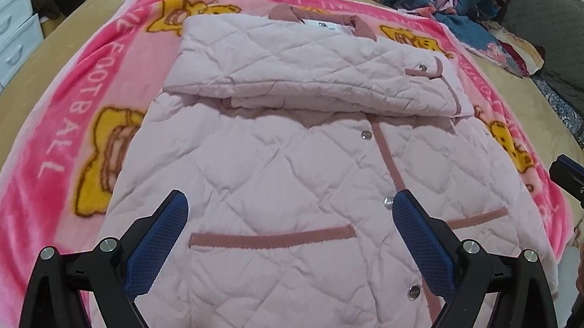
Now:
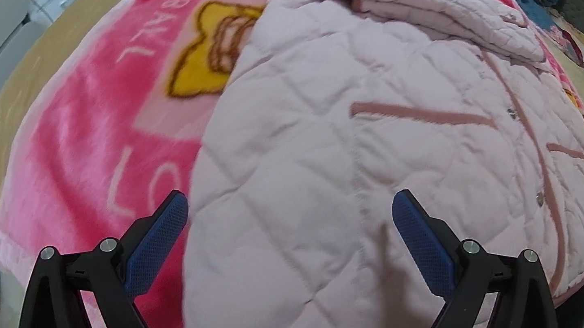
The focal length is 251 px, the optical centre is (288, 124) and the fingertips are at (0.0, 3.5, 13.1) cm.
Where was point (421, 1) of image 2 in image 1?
[291, 90]
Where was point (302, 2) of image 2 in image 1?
[174, 110]
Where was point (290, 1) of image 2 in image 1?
[161, 113]
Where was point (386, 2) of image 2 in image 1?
[255, 97]
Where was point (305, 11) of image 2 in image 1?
[172, 124]
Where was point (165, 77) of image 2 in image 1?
[71, 195]
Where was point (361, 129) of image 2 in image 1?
[194, 260]
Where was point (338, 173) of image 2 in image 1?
[172, 297]
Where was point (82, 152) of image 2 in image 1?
[27, 258]
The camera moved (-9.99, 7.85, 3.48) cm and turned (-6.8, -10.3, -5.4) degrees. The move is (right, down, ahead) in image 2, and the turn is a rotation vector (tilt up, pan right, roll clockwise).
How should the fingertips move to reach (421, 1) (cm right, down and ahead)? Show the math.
In image 1: (291, 90)
Lens distortion: too large to triangulate
Depth by eye ≈ 24.5 cm
Right of the camera ≈ 16.0 cm
Down from the camera ≈ -14.9 cm
Offset = (right, down, depth) - fingertips = (16.0, -14.9, 24.5) - (0.0, 3.5, 13.1) = (16.0, -18.4, 11.4) cm
Between the fingers? no
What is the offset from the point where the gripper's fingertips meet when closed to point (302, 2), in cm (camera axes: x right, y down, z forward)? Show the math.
In image 1: (174, 110)
Lens distortion: too large to triangulate
Depth by eye ≈ 25.9 cm
Right of the camera ≈ 1.7 cm
Down from the camera ≈ -13.8 cm
Offset = (right, down, depth) - fingertips = (1.7, -13.8, 25.9) - (0.0, 3.5, 13.1) = (1.7, -17.3, 12.8) cm
Between the fingers? no
